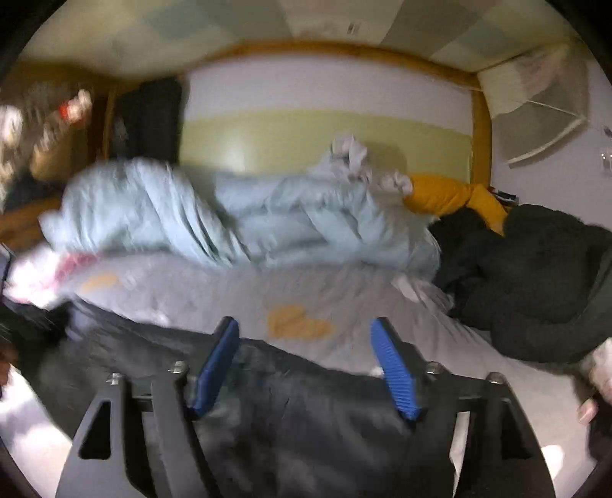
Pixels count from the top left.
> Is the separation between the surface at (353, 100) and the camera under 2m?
yes
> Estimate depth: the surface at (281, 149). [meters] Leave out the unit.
0.948
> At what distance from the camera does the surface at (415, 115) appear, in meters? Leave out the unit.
0.853
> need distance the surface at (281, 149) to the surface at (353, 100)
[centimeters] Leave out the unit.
39.9
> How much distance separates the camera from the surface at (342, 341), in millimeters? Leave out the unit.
392
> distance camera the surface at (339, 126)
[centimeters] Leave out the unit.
90.3
